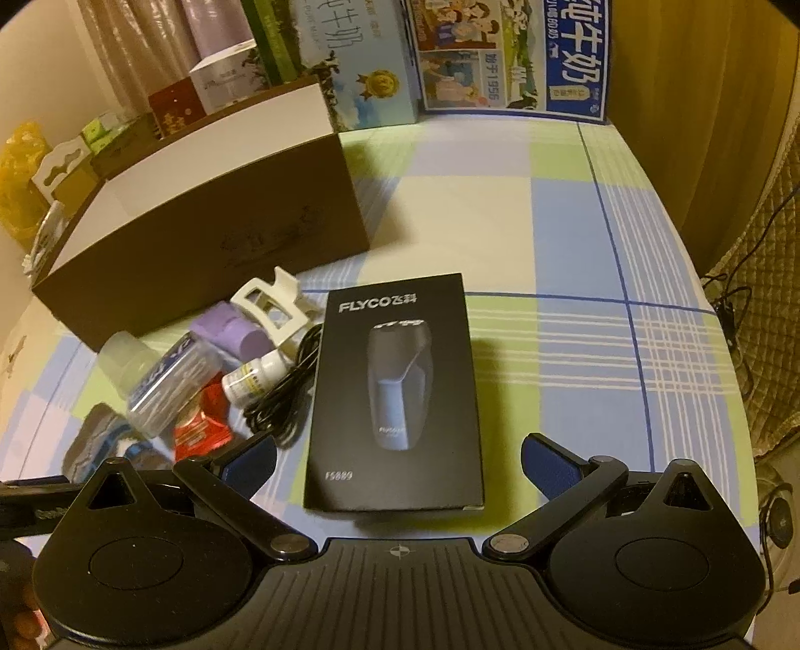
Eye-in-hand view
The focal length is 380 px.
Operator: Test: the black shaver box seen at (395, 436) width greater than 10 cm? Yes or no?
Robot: no
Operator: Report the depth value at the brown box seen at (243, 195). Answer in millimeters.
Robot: Depth: 248 mm.
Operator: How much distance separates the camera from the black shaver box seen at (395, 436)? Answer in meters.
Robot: It's 0.159 m away.
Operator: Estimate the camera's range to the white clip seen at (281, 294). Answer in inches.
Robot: Around 11.1 in.
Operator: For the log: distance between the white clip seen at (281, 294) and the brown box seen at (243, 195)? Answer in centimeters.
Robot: I get 8.4 cm.
